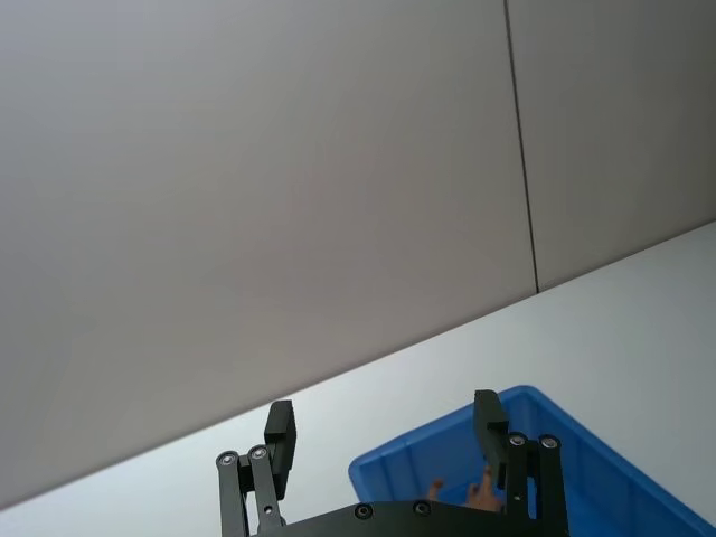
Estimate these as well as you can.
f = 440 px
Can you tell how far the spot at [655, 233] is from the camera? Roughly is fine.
Maybe 73 centimeters.
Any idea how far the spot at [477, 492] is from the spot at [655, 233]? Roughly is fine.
Around 60 centimeters, point to point.
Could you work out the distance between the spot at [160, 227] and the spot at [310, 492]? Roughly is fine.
I'd say 31 centimeters.
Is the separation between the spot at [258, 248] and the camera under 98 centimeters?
yes
